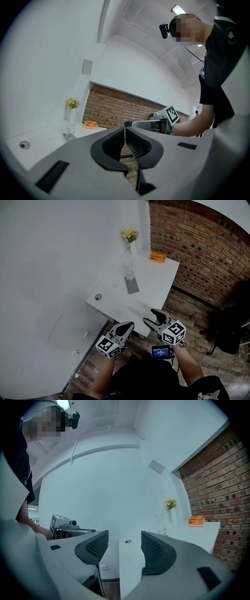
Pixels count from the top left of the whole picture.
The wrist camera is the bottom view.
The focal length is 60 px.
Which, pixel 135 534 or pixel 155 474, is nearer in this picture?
pixel 135 534

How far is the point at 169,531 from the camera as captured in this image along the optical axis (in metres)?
0.459

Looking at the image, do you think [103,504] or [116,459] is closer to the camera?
[103,504]

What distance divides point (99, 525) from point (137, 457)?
43.47 inches

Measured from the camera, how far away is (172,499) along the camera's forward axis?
22.51 inches

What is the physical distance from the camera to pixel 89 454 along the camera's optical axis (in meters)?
0.769

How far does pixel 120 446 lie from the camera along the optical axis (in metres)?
0.808

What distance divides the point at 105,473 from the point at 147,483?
22.21 inches

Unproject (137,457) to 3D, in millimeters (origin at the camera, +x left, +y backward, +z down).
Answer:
(-194, -821, -696)

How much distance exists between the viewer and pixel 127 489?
697mm

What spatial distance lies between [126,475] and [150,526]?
70.4cm

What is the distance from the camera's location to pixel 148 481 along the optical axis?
0.748 metres

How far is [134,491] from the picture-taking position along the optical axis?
0.701m

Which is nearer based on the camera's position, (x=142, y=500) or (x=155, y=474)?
(x=142, y=500)

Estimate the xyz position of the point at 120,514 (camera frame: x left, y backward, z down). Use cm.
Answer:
(4.8, -63.8, 15.5)

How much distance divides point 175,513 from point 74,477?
1394mm

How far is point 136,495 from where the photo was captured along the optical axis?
69.3 centimetres

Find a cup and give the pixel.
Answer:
[160, 524]
